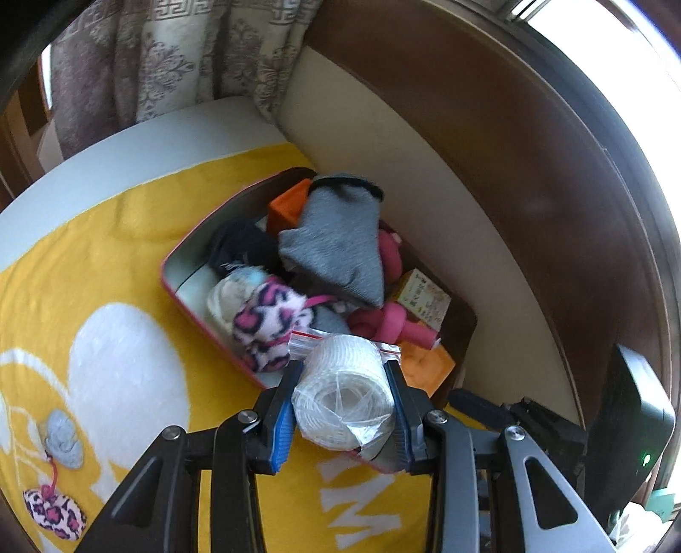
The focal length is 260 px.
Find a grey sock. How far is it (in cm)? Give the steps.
Location: (332, 246)
Opposite edges: (279, 242), (377, 240)
Span in pixels = sqrt((377 - 279)^2 + (242 - 240)^2) = 98 px
Physical span: about 7.1 cm
Distance from the camera = focal length * physical span / span in pixels = 260 * 7.1 / 98 = 18.8 cm
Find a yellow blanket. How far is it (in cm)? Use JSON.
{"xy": [133, 386], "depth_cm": 16.3}
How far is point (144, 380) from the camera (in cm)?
17.0
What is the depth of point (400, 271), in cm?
23.5
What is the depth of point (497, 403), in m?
0.260
